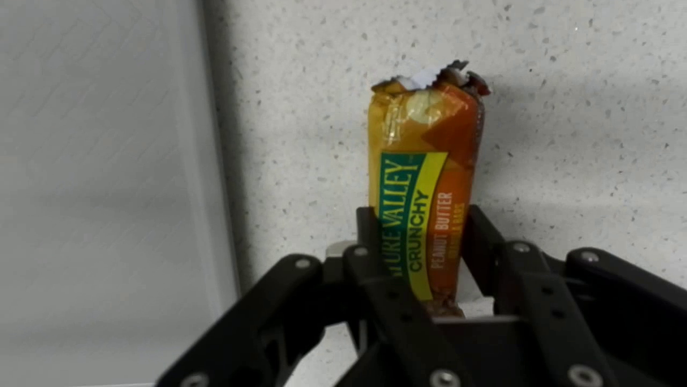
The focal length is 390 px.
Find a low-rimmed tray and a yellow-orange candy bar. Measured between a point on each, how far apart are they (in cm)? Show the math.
Low-rimmed tray: at (97, 194), depth: about 18.5 cm
Yellow-orange candy bar: at (421, 183), depth: about 14.2 cm
Difference in the image plane: about 14.5 cm
Depth difference = 18.5 - 14.2 = 4.3 cm
Total distance = sqrt(difference in the image plane^2 + depth difference^2) = sqrt(14.5^2 + 4.3^2) = 15.1 cm
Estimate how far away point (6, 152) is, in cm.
17.3
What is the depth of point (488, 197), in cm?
20.1
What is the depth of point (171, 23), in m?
0.14
